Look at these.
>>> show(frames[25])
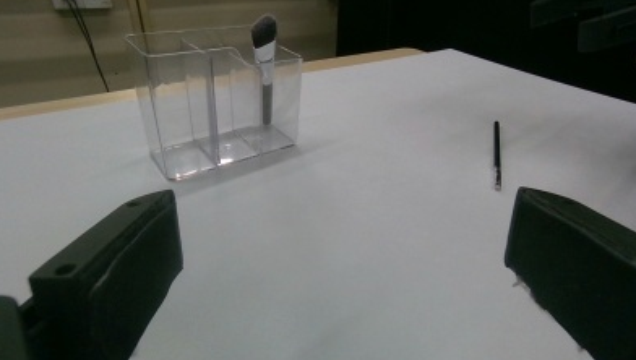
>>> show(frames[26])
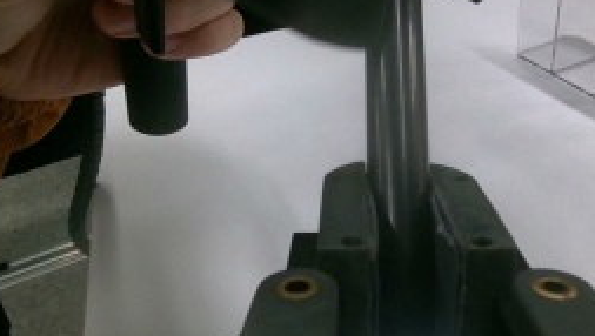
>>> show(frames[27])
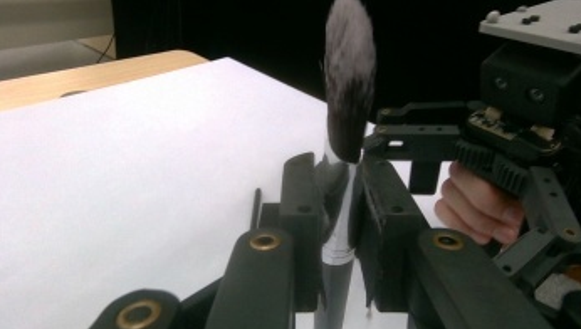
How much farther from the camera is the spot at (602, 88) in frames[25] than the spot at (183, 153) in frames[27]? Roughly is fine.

56 cm

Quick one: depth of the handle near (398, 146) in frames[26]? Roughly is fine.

about 9 cm

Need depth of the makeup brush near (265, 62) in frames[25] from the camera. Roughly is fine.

about 28 cm

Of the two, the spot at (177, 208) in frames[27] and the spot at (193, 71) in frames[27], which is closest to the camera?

the spot at (177, 208) in frames[27]

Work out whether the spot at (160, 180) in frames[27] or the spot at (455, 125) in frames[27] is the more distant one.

the spot at (160, 180) in frames[27]

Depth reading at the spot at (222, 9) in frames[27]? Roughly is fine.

about 125 cm

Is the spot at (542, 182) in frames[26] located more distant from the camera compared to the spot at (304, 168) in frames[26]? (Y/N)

N

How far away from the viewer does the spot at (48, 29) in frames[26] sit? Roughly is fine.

about 21 cm

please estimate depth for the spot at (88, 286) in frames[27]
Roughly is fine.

about 24 cm

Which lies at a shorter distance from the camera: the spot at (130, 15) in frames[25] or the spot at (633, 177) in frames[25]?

the spot at (633, 177) in frames[25]

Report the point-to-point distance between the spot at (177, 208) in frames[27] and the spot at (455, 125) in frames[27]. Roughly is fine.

about 23 cm

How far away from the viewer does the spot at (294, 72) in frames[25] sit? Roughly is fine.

about 30 cm

